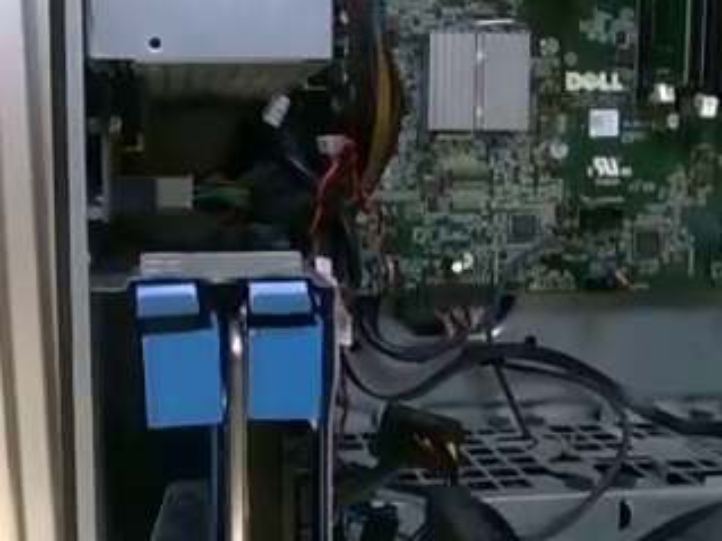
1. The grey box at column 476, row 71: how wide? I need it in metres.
0.045 m
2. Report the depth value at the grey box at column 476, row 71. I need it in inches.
14.7 in
